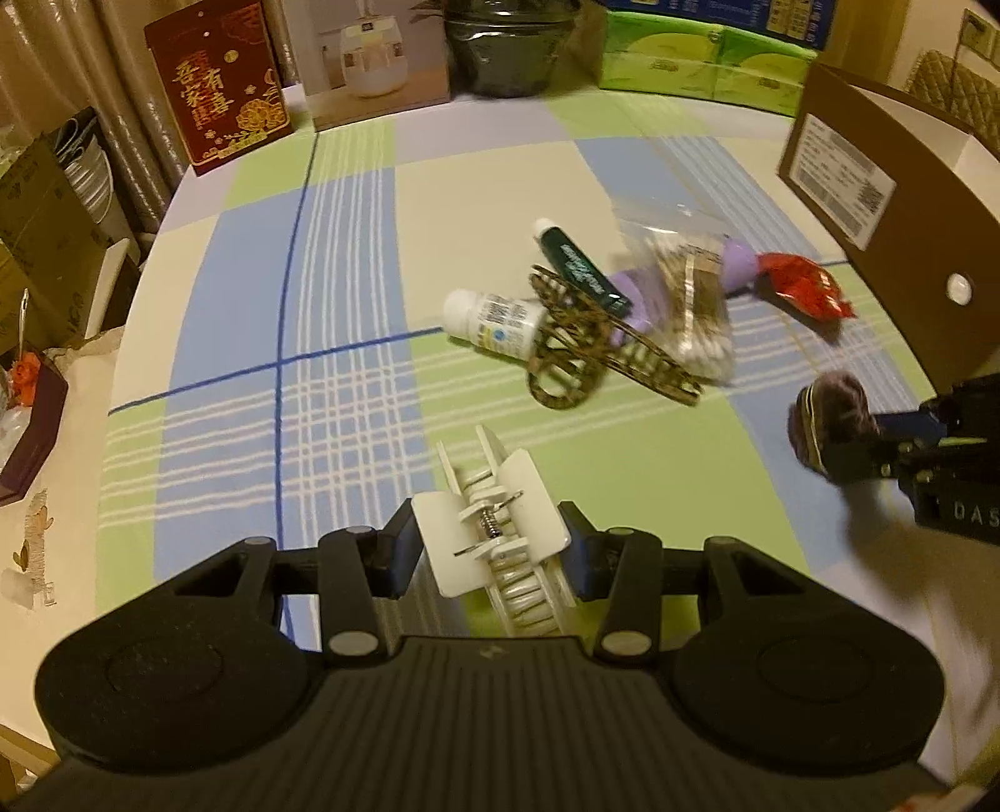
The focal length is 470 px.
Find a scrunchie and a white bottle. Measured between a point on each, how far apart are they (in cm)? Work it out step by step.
Scrunchie: at (830, 431), depth ≈ 16.5 cm
White bottle: at (495, 321), depth ≈ 20.3 cm
Offset across the image ≈ 15.5 cm
Depth offset = 20.3 − 16.5 = 3.8 cm
Distance = √(offset across the image² + depth offset²) = √(15.5² + 3.8²) = 16.0 cm
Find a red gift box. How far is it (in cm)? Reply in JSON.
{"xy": [220, 89], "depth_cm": 27.4}
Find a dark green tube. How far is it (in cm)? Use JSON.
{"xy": [582, 266], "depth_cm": 22.8}
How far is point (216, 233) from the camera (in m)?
0.282
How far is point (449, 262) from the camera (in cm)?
25.3
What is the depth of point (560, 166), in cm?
30.2
